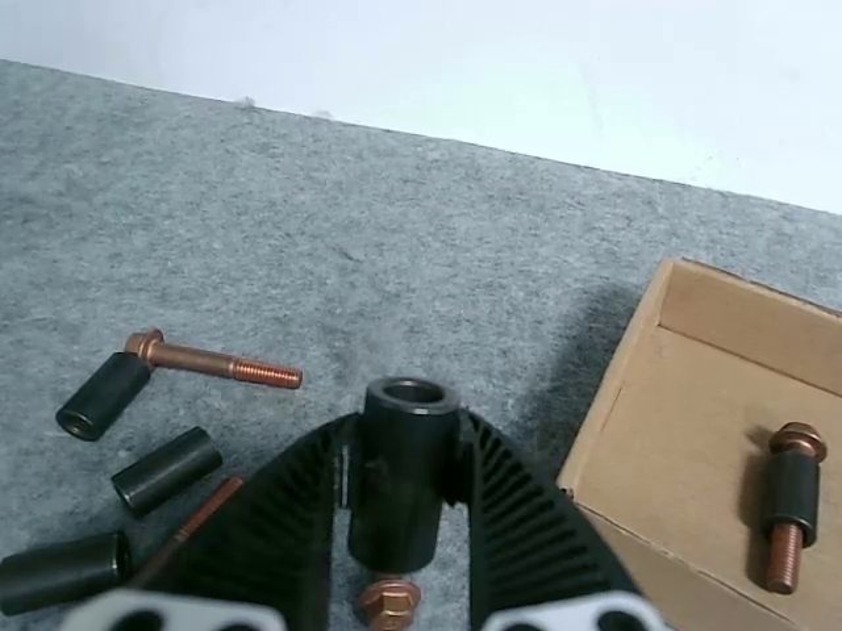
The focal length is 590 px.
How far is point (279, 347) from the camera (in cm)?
27.6
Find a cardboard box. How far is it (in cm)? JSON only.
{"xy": [724, 358], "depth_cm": 29.9}
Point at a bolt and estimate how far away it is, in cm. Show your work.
Pixel: (148, 345)
Endpoints: (128, 340), (296, 387)
Apparent size = sqrt((296 - 128)**2 + (387 - 340)**2) = 174 px
True size ~ 7.4 cm
Distance from the camera = focal length * true size / apparent size = 590 * 7.4 / 174 = 25.1 cm
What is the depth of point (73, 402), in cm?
22.8
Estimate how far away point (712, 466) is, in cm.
24.9
